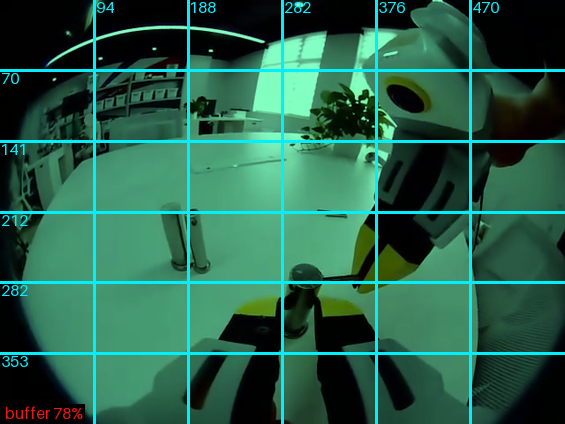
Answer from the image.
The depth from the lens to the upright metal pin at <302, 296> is 10 centimeters.
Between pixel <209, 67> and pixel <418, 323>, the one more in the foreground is pixel <418, 323>.
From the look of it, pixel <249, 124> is 292 centimeters from the camera.
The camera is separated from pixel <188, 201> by 26 centimeters.
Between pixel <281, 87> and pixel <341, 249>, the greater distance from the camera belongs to pixel <281, 87>.
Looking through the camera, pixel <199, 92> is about 371 centimeters away.
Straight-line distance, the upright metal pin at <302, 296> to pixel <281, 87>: 401 centimeters.
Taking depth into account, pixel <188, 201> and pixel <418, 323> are 35 centimeters apart.
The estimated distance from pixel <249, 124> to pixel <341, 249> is 327 centimeters.
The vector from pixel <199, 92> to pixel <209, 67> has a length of 83 centimeters.
